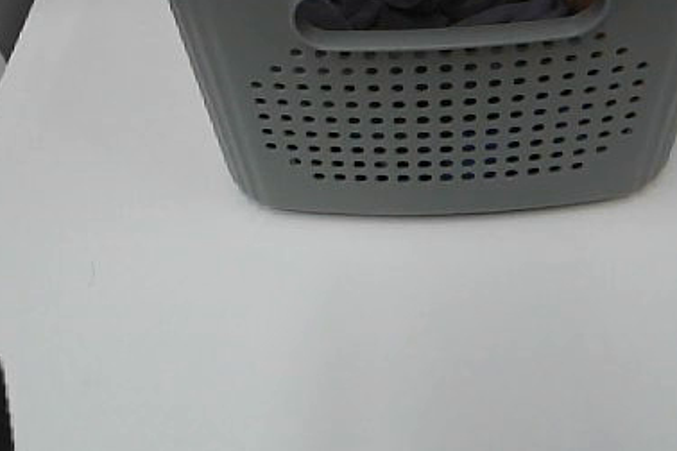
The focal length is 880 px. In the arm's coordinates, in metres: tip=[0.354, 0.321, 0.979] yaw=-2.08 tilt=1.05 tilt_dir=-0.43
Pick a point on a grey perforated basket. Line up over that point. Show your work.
Grey perforated basket: pixel (450, 131)
Spot straight below the gripper: below the picture
Offset right in the picture ≈ 0.024 m
Offset up in the picture ≈ 0.214 m
Picture right, in the arm's axes = (cos(yaw), sin(yaw)) = (cos(-2.08), sin(-2.08)) = (-0.487, -0.873)
Picture up, in the arm's axes = (-sin(yaw), cos(yaw)) = (0.873, -0.487)
Move = offset right × picture right + offset up × picture up = 0.024 × (-0.487, -0.873) + 0.214 × (0.873, -0.487) = (0.175, -0.125) m
Goal = tip + move = (0.354, 0.321) + (0.175, -0.125) = (0.529, 0.196) m
Distance to move = √(0.175² + (-0.125)²) = 0.215 m
Lined up already (within 0.02 m)? 0.215 ≥ 0.02, so no
